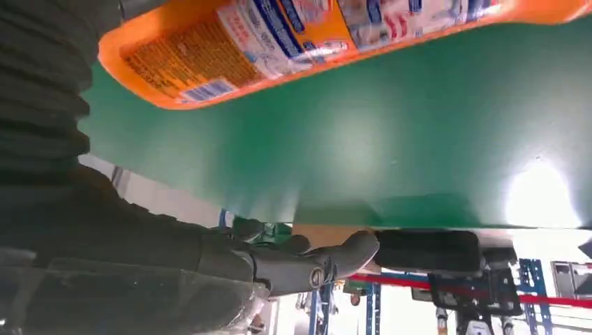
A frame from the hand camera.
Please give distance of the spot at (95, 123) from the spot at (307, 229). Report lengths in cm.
approx. 58 cm
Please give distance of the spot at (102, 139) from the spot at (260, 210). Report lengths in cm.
approx. 42 cm
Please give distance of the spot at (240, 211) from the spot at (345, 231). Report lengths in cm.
approx. 28 cm
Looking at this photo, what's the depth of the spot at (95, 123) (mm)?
approx. 370 mm
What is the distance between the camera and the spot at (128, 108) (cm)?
approx. 33 cm
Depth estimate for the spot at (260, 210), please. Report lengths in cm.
approx. 77 cm
